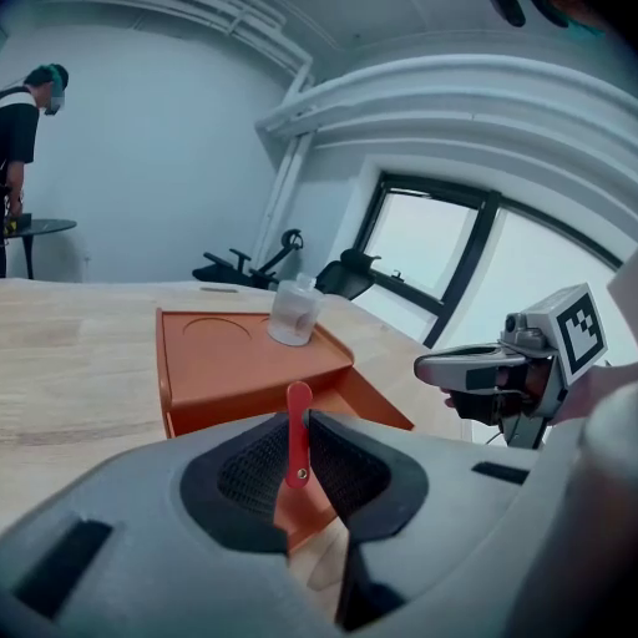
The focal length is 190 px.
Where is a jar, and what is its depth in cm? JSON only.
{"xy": [294, 310], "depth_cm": 23.3}
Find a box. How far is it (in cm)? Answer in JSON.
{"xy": [251, 361], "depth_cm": 19.8}
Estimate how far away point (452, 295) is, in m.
0.986
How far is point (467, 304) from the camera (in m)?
0.972
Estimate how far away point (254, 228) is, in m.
2.027
